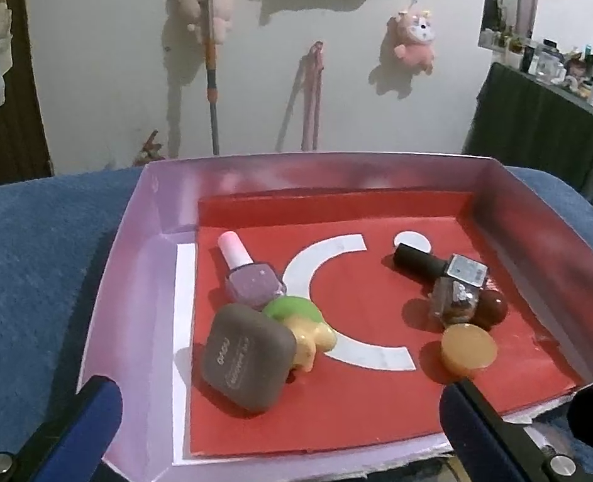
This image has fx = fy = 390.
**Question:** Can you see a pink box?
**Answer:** Yes

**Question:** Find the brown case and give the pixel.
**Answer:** (246,365)

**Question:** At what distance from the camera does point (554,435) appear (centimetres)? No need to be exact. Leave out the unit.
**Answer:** 16

